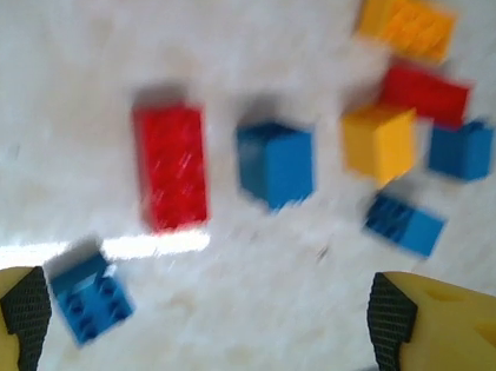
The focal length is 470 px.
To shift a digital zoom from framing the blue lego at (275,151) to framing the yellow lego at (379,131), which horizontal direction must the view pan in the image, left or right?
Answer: right
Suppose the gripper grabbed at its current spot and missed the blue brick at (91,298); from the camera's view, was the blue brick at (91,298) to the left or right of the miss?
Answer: left
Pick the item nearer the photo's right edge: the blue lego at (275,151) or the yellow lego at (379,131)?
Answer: the yellow lego
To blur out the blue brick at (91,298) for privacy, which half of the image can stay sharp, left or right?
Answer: right
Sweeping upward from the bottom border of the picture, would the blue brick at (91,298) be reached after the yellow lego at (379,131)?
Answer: no
